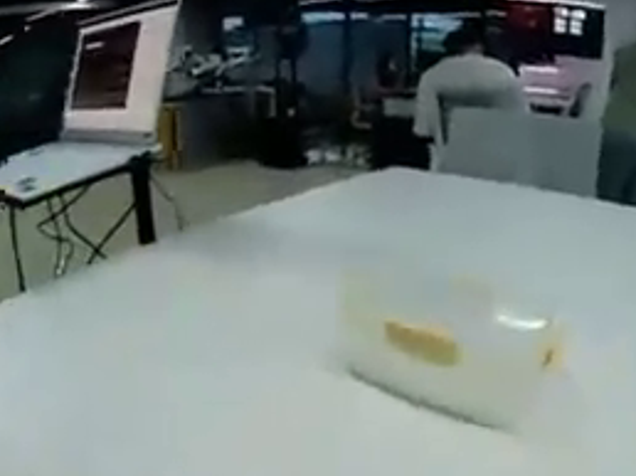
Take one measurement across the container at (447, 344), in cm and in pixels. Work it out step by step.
True span ≈ 17.4 cm
Opposite edges: (344, 305), (546, 376)
Span in the image = √((546 − 344)² + (376 − 305)²) = 214 px
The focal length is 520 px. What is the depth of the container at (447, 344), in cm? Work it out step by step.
Distance from the camera = focal length × true span / span in the image = 520 × 17.4 / 214 = 42.3 cm
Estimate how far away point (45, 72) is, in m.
4.414
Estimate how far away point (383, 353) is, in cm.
43.2
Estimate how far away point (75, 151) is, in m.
0.769
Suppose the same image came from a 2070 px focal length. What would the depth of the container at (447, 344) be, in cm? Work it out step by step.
Distance from the camera = focal length × true span / span in the image = 2070 × 17.4 / 214 = 168.3 cm
